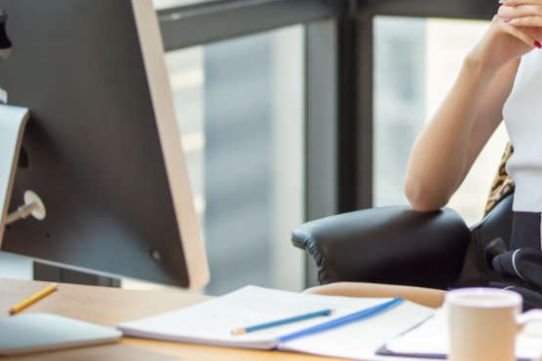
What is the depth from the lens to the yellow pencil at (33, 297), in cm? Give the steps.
Edge pixels: (9, 314), (57, 285)
True size parallel to the image plane ≈ 5.7 cm
Size in the image = √((57 − 9)² + (314 − 285)²) = 56 px
Focal length ≈ 2630 px
Distance from the camera = focal length × true size ÷ size in the image = 2630 × 5.7 ÷ 56 = 267.7 cm
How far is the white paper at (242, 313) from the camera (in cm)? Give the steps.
Edge pixels: (119, 327), (402, 301)
True size parallel to the image plane ≈ 28.5 cm
Size in the image = √((402 − 119)² + (327 − 301)²) = 284 px
Distance from the camera = focal length × true size ÷ size in the image = 2630 × 28.5 ÷ 284 = 263.9 cm
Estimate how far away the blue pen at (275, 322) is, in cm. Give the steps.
Edge pixels: (231, 333), (331, 310)
True size parallel to the image plane ≈ 10.2 cm
Size in the image = √((331 − 231)² + (333 − 310)²) = 103 px
Distance from the camera = focal length × true size ÷ size in the image = 2630 × 10.2 ÷ 103 = 260.4 cm
